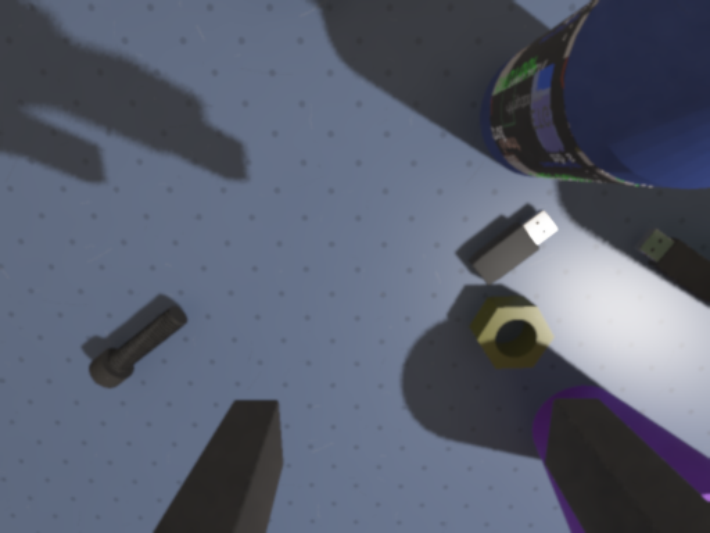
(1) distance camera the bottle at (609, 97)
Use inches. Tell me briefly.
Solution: The bottle at (609, 97) has a depth from the camera of 3.7 in.
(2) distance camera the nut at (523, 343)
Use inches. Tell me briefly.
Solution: The nut at (523, 343) has a depth from the camera of 8.1 in.
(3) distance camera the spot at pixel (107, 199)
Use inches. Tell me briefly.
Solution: The spot at pixel (107, 199) has a depth from the camera of 7.8 in.
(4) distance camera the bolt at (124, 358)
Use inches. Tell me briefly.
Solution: The bolt at (124, 358) has a depth from the camera of 8.0 in.
